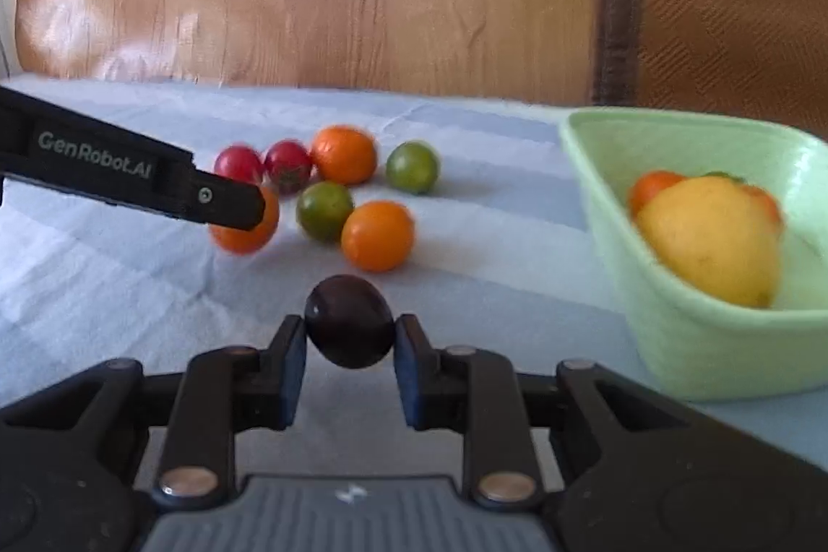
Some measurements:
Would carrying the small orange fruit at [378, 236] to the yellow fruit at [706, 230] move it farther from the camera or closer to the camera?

Closer

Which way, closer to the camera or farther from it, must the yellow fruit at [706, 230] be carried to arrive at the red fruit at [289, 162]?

Farther

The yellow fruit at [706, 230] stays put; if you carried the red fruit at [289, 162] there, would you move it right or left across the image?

Right

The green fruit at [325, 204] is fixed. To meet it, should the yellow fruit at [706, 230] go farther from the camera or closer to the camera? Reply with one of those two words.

Farther

